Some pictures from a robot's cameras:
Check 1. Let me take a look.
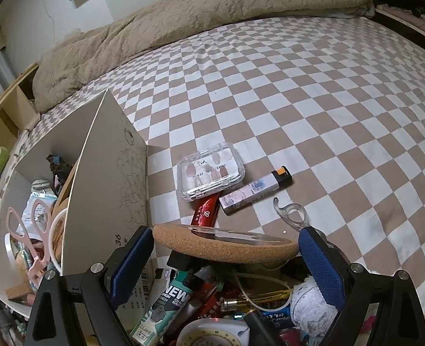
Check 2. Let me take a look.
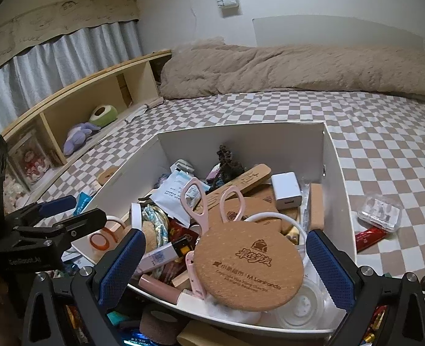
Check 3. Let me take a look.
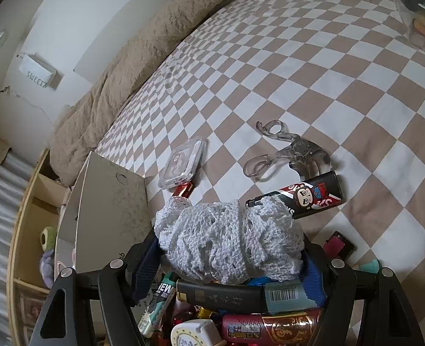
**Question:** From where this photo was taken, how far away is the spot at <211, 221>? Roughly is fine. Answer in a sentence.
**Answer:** I'd estimate 9 centimetres.

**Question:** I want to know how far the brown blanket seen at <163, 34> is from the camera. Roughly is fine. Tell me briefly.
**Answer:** 62 centimetres, roughly.

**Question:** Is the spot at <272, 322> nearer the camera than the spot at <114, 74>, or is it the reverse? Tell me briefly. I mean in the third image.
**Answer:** Closer: the spot at <272, 322>

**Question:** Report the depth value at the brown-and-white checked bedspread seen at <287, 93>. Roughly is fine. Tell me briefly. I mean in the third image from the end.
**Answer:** Looks like 28 centimetres.

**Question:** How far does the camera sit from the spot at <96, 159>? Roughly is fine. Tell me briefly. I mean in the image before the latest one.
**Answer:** Roughly 61 centimetres from the viewpoint.

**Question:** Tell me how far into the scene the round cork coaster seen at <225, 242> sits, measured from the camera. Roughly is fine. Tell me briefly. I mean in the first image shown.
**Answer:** About 9 centimetres.

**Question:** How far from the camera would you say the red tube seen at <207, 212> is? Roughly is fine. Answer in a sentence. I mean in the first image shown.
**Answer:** The camera is 19 centimetres from the red tube seen at <207, 212>.

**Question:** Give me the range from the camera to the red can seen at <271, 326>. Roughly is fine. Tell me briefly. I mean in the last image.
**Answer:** 9 centimetres or so.

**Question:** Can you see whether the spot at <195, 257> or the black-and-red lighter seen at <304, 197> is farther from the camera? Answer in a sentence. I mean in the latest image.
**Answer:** The black-and-red lighter seen at <304, 197> sits farther back.

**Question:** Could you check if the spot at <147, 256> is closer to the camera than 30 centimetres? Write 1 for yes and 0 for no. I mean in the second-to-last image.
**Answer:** 1

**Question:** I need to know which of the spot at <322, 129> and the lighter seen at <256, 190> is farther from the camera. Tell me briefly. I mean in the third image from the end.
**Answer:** Looks like the spot at <322, 129>.

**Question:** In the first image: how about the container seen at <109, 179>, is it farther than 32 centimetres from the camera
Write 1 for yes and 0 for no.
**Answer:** 0

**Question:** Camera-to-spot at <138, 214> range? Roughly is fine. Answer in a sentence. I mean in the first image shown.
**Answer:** The spot at <138, 214> sits about 20 centimetres away.

